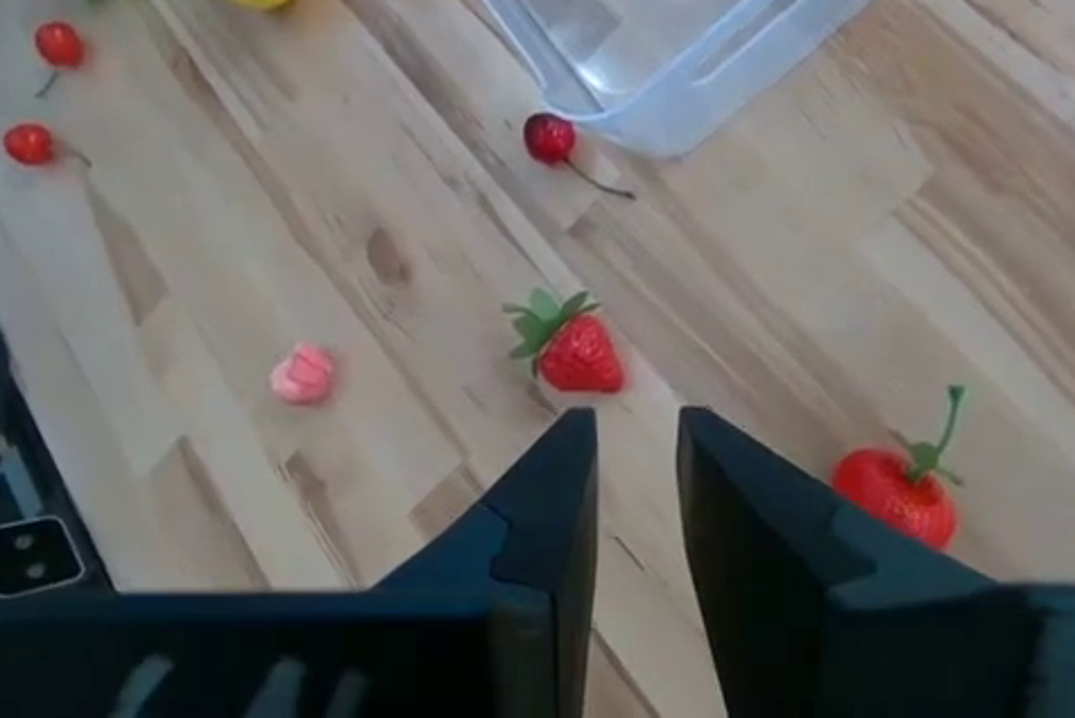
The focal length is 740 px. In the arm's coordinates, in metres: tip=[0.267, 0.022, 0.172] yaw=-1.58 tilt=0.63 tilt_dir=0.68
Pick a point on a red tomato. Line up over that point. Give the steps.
Red tomato: at (897, 485)
Spot straight below the gripper: (812, 413)
Error right in the image: about 0.029 m
Error up in the image: about -0.023 m
Image right, in the arm's axes = (cos(yaw), sin(yaw)) = (cos(-1.58), sin(-1.58)) = (-0.009, -1.000)
Image up, in the arm's axes = (-sin(yaw), cos(yaw)) = (1.000, -0.009)
Move = error right * image right + error up * image up = 0.029 * (-0.009, -1.000) + (-0.023) * (1.000, -0.009) = (-0.023, -0.029) m
Goal = tip + move = (0.267, 0.022) + (-0.023, -0.029) = (0.244, -0.007) m
Distance to move = sqrt((-0.023)^2 + (-0.029)^2) = 0.037 m
Lined up before the move (within 0.02 m)? 0.037 >= 0.02, so no
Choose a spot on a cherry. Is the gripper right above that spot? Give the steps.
Cherry: at (551, 137)
Spot straight below the gripper: (812, 413)
Error right in the image: about -0.098 m
Error up in the image: about 0.115 m
Image right, in the arm's axes = (cos(yaw), sin(yaw)) = (cos(-1.58), sin(-1.58)) = (-0.009, -1.000)
Image up, in the arm's axes = (-sin(yaw), cos(yaw)) = (1.000, -0.009)
Move = error right * image right + error up * image up = -0.098 * (-0.009, -1.000) + 0.115 * (1.000, -0.009) = (0.116, 0.097) m
Goal = tip + move = (0.267, 0.022) + (0.116, 0.097) = (0.383, 0.119) m
Distance to move = sqrt(0.116^2 + 0.097^2) = 0.151 m
Lined up (within 0.02 m)? 0.151 >= 0.02, so no
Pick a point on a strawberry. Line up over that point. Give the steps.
Strawberry: at (578, 347)
Spot straight below the gripper: (812, 413)
Error right in the image: about -0.083 m
Error up in the image: about 0.026 m
Image right, in the arm's axes = (cos(yaw), sin(yaw)) = (cos(-1.58), sin(-1.58)) = (-0.009, -1.000)
Image up, in the arm's axes = (-sin(yaw), cos(yaw)) = (1.000, -0.009)
Move = error right * image right + error up * image up = -0.083 * (-0.009, -1.000) + 0.026 * (1.000, -0.009) = (0.027, 0.083) m
Goal = tip + move = (0.267, 0.022) + (0.027, 0.083) = (0.294, 0.105) m
Distance to move = sqrt(0.027^2 + 0.083^2) = 0.087 m
Lined up before the move (within 0.02 m)? 0.087 >= 0.02, so no
